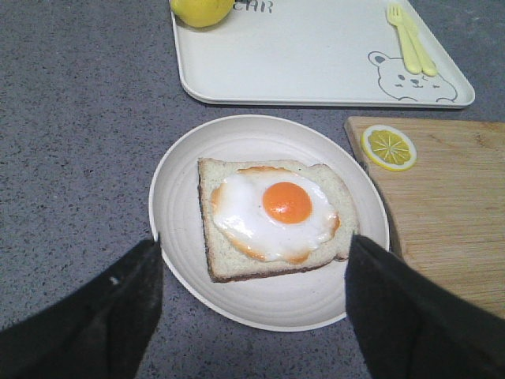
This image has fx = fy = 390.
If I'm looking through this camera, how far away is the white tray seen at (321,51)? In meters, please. The depth is 0.506 m.
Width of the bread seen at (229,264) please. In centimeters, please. Somewhere near 13.5 cm.
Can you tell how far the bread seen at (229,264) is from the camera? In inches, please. Somewhere near 11.3 in.
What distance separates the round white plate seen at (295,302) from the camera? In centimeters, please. 29.6 cm, roughly.
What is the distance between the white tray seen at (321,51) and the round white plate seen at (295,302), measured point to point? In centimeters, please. approx 33.6 cm
